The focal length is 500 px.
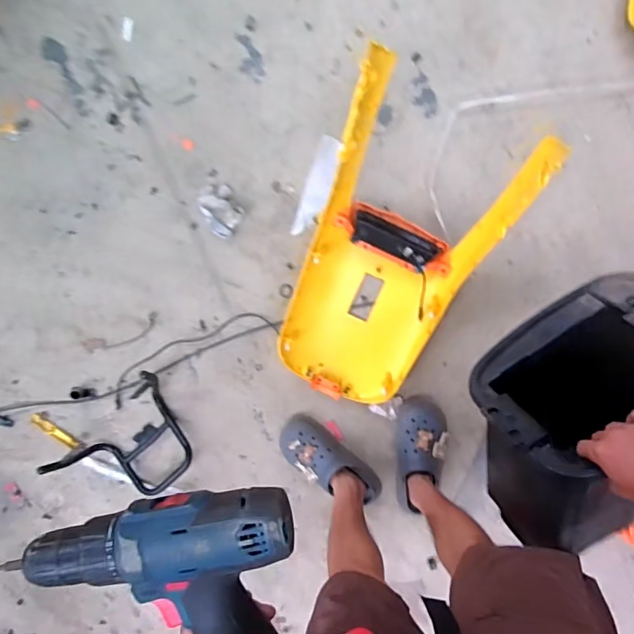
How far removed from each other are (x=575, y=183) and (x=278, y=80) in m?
0.68

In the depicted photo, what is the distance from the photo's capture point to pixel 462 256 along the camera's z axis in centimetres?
102.6

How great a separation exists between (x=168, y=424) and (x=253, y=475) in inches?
9.23

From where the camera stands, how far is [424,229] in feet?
3.52

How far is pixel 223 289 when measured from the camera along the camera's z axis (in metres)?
1.16

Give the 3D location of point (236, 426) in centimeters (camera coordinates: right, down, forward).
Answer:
(-19.3, 26.8, 115.7)

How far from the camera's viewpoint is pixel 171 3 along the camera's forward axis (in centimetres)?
114.0

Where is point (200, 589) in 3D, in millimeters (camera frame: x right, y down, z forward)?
(-79, 186, 316)

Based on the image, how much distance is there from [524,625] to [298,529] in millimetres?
719

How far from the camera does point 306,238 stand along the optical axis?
113.7cm

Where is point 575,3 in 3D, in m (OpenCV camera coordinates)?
(0.523, -0.623, 1.084)

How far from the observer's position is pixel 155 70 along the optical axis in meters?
1.16

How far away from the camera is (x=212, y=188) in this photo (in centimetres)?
113.9

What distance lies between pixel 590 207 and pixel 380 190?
17.95 inches

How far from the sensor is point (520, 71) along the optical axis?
110.2 cm

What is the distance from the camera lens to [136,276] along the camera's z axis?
1.15 metres

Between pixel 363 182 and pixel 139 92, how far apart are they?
1.746ft

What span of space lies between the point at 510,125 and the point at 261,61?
1.813 feet
